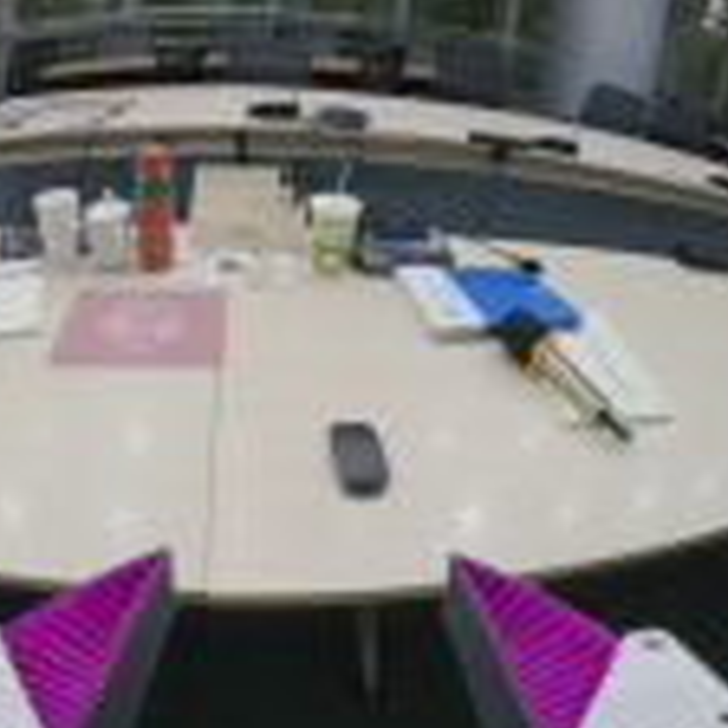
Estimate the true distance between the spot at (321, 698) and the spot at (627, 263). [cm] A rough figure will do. Best guess: 126 centimetres.
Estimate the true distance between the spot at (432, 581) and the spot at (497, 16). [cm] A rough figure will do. Best guess: 627 centimetres.
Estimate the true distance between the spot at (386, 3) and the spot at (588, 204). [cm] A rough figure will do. Best guess: 313 centimetres.
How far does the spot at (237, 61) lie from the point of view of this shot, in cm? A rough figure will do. It's roughly 265 centimetres from the lens.
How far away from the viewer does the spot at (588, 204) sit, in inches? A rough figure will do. Somewhere near 142 inches.
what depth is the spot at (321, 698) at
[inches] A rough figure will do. 44 inches, roughly.
